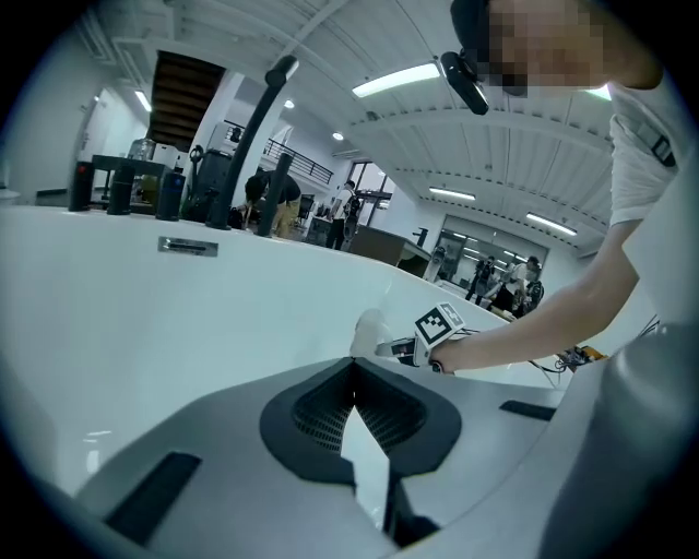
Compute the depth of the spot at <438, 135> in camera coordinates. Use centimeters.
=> The camera is 210.0 centimeters from the spot at <438, 135>.
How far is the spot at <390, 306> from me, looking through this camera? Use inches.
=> It's roughly 26.1 inches from the lens.
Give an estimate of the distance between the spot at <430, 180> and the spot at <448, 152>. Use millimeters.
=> 1437 millimeters or so.
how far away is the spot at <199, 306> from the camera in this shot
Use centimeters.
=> Its depth is about 25.0 centimeters.
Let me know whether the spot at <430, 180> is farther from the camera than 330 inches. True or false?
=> false
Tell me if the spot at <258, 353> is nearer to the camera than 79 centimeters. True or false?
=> true
